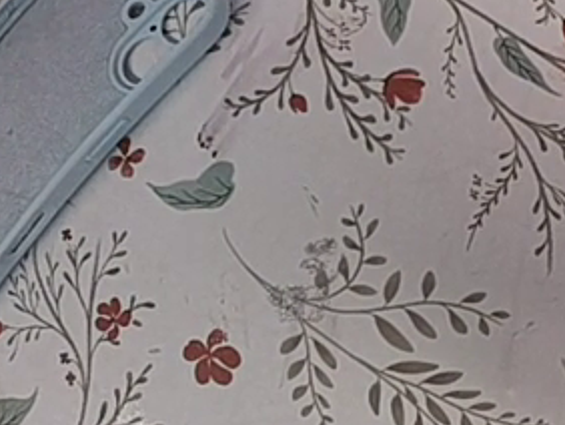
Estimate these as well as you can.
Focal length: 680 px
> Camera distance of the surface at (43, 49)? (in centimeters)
22.6 cm.
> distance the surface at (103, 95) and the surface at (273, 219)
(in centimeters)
7.1 cm.
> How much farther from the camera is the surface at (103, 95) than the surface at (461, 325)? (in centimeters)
4.2 cm.
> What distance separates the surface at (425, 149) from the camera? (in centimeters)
18.3 cm.
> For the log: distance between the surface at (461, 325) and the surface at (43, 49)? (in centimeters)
16.6 cm.
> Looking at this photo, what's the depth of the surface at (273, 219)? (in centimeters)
19.3 cm.
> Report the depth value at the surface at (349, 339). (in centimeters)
18.1 cm.
